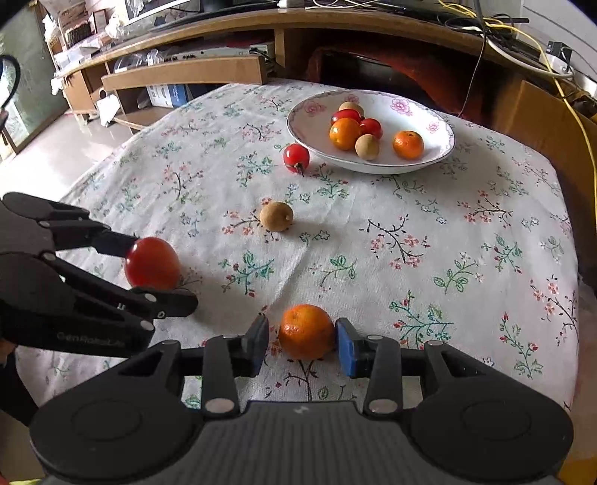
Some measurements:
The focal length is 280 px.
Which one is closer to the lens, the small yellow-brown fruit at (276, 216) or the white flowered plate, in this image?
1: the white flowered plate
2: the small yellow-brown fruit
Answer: 2
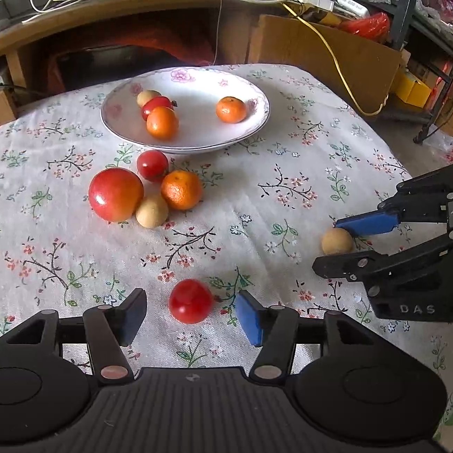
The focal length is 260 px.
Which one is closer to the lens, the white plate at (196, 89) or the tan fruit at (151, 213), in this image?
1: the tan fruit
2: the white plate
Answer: 1
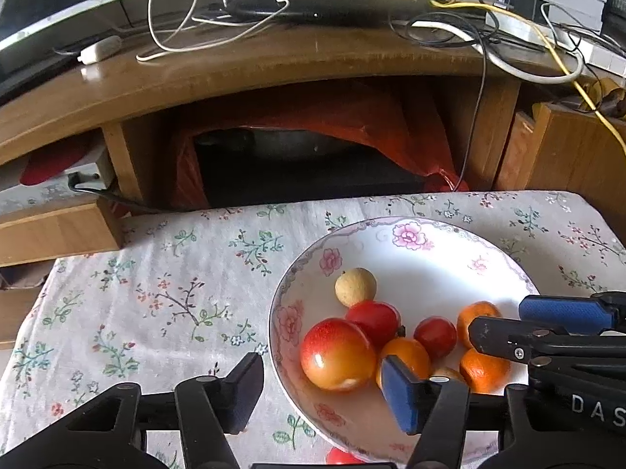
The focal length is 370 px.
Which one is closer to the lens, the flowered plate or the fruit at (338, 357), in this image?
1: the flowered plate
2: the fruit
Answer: 2
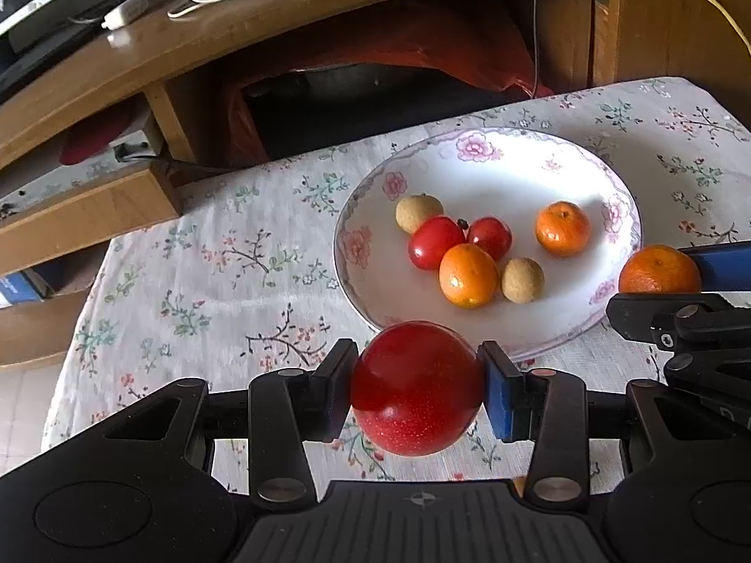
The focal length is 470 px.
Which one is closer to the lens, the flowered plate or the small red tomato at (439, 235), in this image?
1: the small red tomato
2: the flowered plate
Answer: 1
